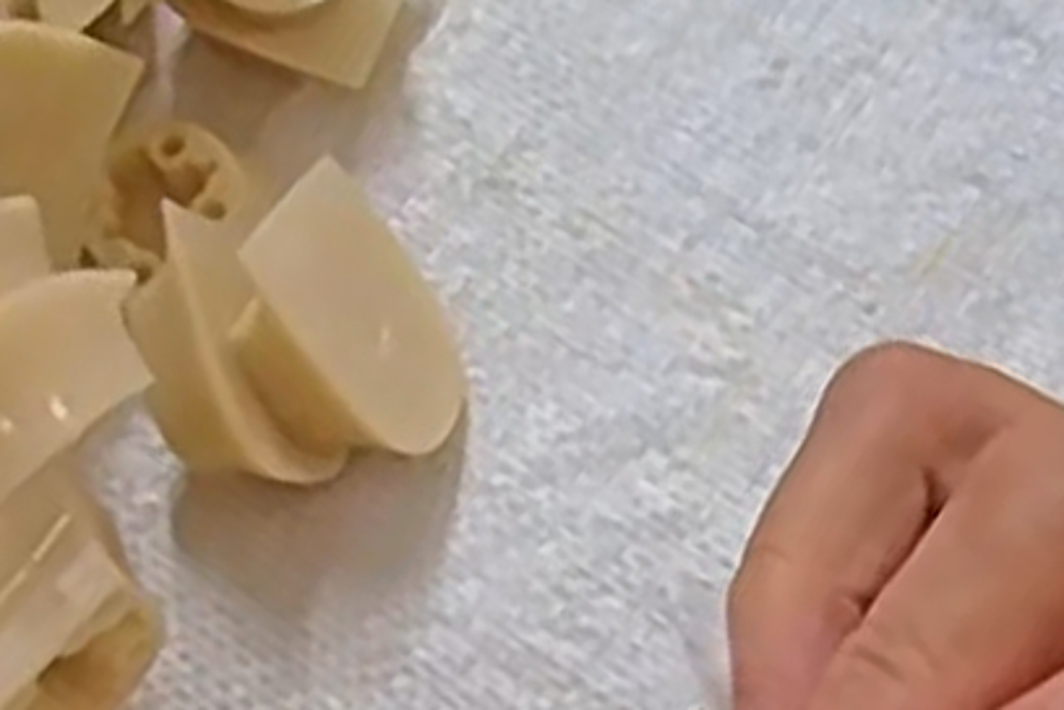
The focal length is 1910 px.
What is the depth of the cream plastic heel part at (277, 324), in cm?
31.8
